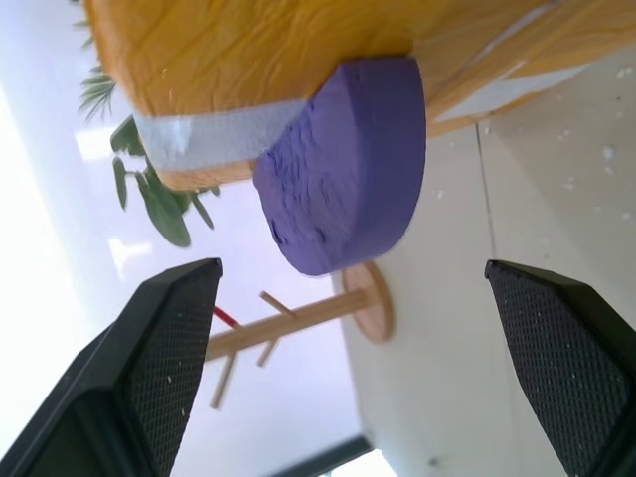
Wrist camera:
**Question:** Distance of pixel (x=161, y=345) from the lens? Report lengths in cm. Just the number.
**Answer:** 7

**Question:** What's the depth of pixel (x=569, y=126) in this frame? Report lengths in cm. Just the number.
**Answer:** 16

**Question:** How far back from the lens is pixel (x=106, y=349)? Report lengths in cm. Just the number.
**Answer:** 6

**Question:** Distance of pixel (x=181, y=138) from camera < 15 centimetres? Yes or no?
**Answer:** Yes

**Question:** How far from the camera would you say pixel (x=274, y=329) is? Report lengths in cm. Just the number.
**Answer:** 43

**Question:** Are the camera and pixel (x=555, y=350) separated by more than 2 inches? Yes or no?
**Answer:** Yes

